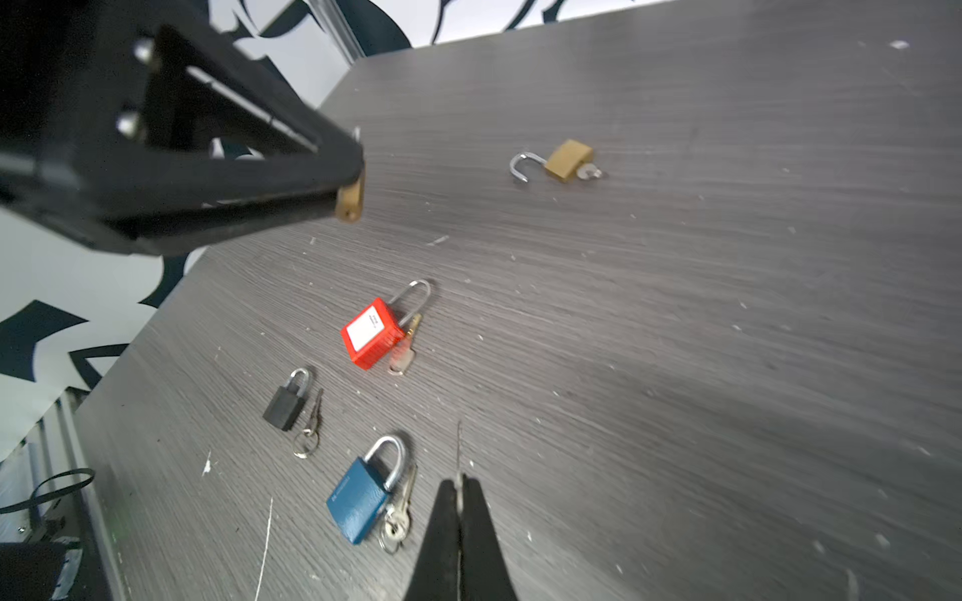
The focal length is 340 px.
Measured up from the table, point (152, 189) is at 196 mm.
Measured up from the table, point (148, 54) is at 214 mm.
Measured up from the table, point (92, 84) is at 217 mm.
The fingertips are 123 mm off the table.
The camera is 221 mm above the table.
